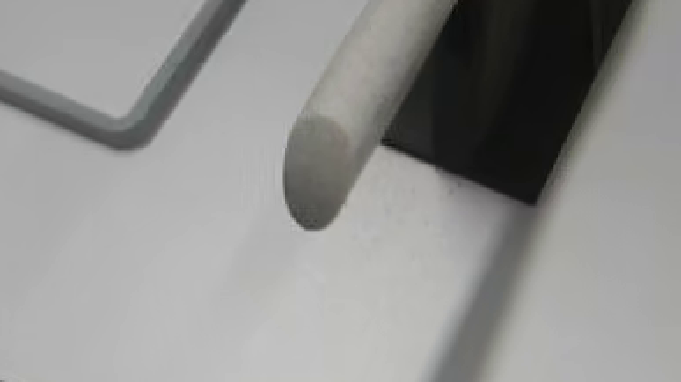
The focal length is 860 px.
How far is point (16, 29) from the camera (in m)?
0.394
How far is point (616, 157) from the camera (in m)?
0.386
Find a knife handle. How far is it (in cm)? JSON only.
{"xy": [372, 90], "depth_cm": 21.8}
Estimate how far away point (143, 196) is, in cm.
37.0
